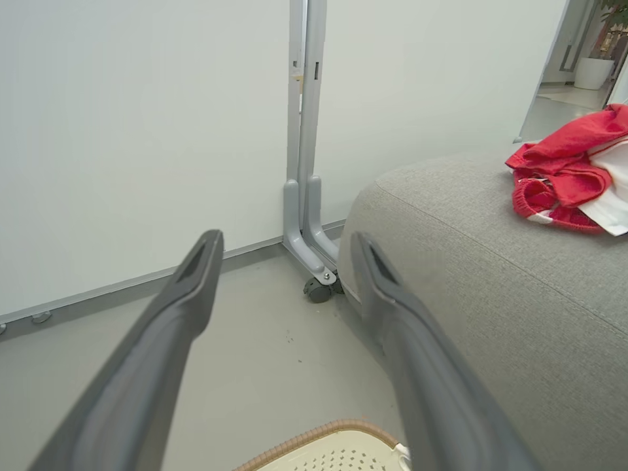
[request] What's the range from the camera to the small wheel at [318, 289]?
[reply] 74.3 cm from the camera.
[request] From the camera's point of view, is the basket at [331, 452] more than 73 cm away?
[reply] no
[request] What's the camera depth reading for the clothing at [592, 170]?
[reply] I'd estimate 40.8 cm.
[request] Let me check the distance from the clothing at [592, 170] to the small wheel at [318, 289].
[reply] I get 50.9 cm.
